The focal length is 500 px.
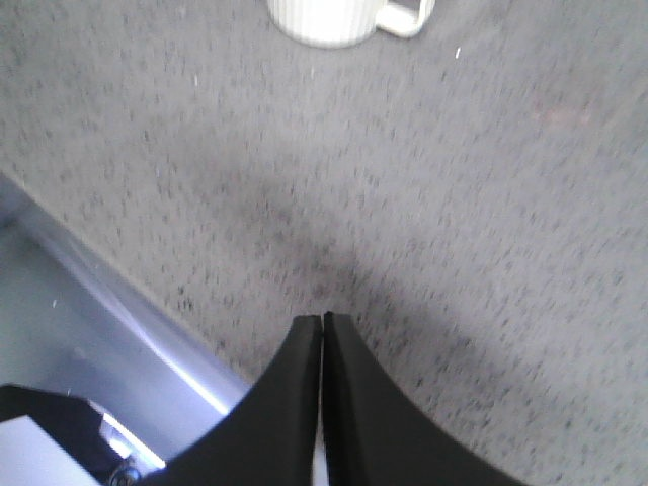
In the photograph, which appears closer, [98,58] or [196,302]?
[196,302]

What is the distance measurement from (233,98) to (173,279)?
11.1cm

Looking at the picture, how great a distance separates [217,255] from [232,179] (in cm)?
4.3

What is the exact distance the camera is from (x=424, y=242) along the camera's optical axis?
9.85 inches

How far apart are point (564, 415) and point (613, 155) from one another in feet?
0.506

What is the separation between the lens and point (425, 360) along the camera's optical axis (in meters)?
0.223

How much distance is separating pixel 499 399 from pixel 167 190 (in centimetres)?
18.4

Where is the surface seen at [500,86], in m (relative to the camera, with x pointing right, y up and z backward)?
(0.109, 0.088, -0.305)

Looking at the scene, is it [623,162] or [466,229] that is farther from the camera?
[623,162]

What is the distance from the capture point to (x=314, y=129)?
27.7 cm

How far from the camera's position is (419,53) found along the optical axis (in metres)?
0.313

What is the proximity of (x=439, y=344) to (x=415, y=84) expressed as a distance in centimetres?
15.7

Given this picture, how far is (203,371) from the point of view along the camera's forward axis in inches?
8.81

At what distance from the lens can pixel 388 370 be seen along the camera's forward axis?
0.220 metres

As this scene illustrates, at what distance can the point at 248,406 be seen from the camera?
76mm

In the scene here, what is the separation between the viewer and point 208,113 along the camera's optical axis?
10.86 inches

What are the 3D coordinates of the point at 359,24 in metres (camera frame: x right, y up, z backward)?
(0.023, 0.123, -0.298)

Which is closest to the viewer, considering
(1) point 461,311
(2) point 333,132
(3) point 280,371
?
(3) point 280,371

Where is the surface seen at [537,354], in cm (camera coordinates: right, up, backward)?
(9.8, -5.6, -22.8)

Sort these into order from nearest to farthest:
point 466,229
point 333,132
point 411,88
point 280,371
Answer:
point 280,371 < point 466,229 < point 333,132 < point 411,88

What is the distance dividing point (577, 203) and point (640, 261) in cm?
4.2

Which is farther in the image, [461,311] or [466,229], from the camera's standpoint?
[466,229]

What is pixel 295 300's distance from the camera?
0.231m
